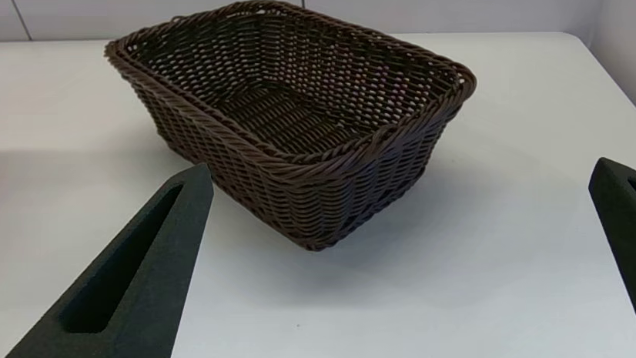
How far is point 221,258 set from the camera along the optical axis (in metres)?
0.388

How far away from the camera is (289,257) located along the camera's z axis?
382mm

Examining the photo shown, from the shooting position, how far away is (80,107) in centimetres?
61.1

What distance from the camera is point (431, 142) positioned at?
1.307 feet

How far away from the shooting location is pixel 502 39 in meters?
0.694

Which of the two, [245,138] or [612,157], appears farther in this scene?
[612,157]

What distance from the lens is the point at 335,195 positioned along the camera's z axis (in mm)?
339

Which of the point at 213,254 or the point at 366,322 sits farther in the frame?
the point at 213,254

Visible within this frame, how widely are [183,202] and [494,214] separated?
13.55 inches

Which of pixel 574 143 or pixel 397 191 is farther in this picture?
pixel 574 143

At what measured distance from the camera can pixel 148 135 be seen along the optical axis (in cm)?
54.7

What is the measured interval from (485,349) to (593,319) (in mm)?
78

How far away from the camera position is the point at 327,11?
0.714 m

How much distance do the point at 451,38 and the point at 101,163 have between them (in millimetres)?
485

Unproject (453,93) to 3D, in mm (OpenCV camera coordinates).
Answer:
(103, -64, 369)

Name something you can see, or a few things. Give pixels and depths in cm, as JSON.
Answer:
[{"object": "dark basket", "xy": [292, 103], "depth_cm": 55.5}]

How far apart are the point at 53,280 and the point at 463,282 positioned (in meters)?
0.303

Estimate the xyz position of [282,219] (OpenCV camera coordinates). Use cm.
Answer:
(-2.5, 3.1, 37.8)
